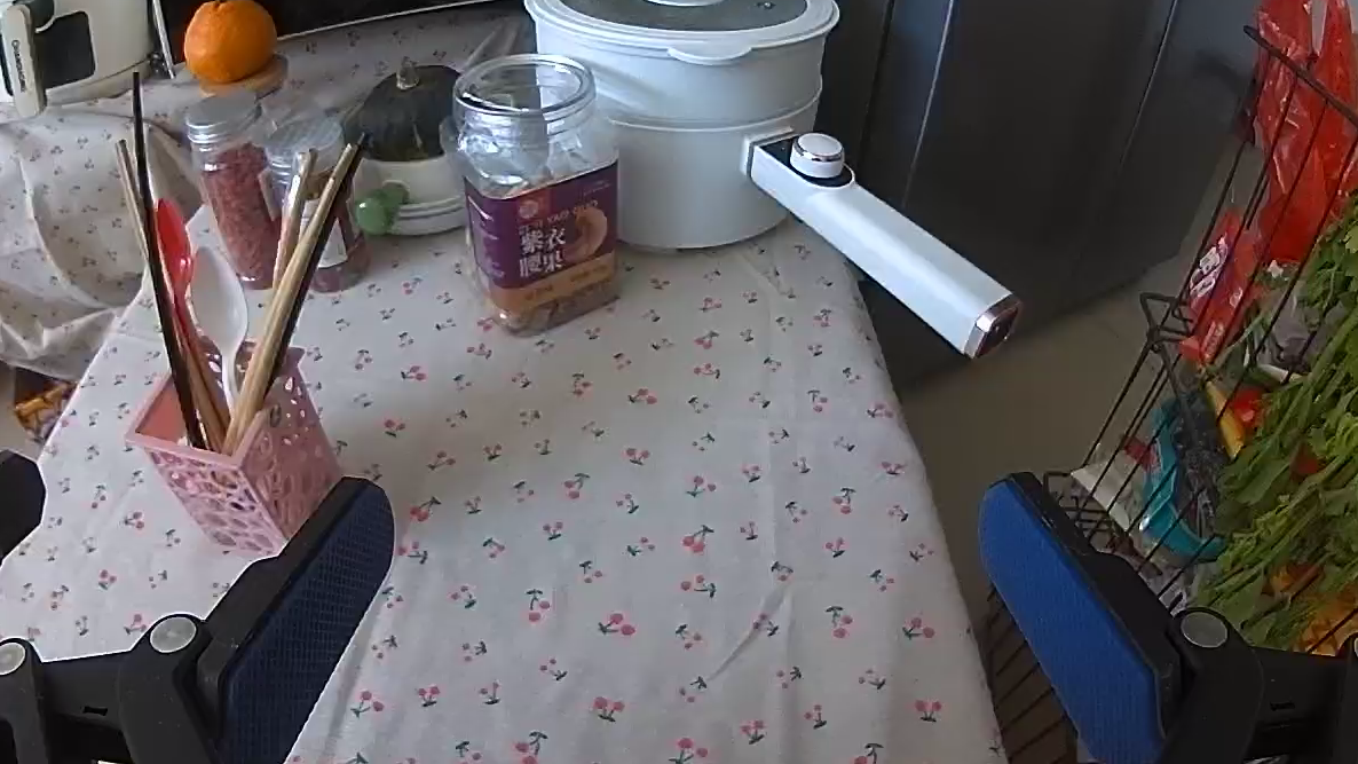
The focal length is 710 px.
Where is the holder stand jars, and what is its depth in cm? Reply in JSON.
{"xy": [538, 189], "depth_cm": 39.9}
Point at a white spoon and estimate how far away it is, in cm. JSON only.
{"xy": [219, 300], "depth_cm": 29.6}
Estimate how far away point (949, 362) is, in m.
0.861
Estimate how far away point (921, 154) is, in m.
0.581
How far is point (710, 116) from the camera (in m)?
0.451
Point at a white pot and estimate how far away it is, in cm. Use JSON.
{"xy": [689, 101], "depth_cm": 44.3}
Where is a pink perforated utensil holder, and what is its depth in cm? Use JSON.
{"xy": [237, 469], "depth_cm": 24.7}
